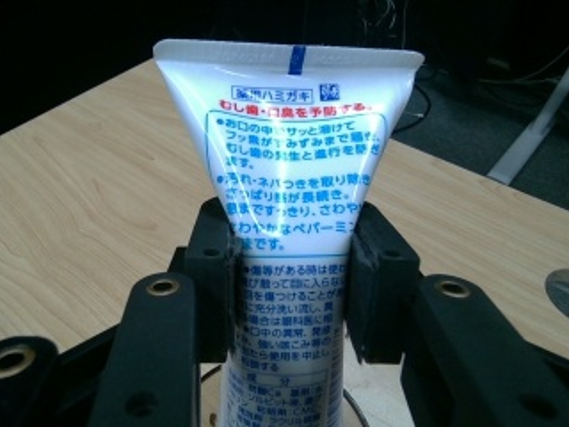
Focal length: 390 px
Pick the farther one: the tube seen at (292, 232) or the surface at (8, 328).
the surface at (8, 328)

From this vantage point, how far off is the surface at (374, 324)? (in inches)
~3.2 inches

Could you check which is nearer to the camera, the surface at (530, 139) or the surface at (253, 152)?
the surface at (253, 152)

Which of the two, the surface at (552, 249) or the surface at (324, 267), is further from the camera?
the surface at (552, 249)

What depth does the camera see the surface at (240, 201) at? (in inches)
~3.5 inches

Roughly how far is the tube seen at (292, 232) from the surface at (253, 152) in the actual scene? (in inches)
~0.8 inches

